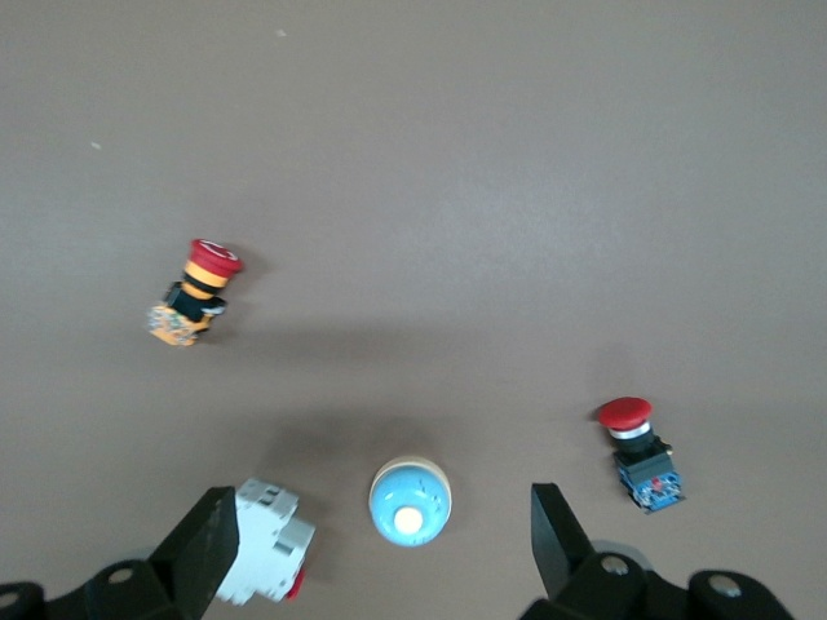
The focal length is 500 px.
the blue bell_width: 6.2 cm.
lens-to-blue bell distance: 36.3 cm.
